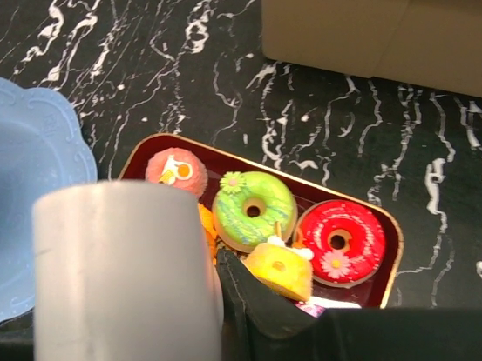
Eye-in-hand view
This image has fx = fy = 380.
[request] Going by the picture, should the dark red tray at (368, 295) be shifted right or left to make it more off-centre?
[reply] Right
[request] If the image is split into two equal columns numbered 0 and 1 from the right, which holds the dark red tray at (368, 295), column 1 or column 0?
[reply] Column 0
